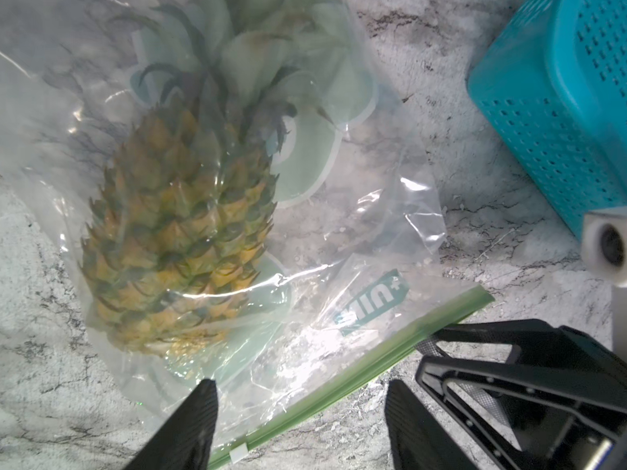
The camera is separated from the blue basket seen at (592, 98) by 14.9 centimeters.
In this image, pixel (327, 228) is behind pixel (203, 452) by roughly 15.9 centimeters.
Of pixel (478, 278) and pixel (82, 83), the lower depth value goes to pixel (82, 83).
As far as I can tell, pixel (597, 290) is 35.0 centimeters from the camera.
Seen from the camera, pixel (134, 21) lies at a depth of 17.4 centimeters.
The direct distance between pixel (82, 83) and the blue basket seen at (592, 98) works out to 30.0 centimeters.
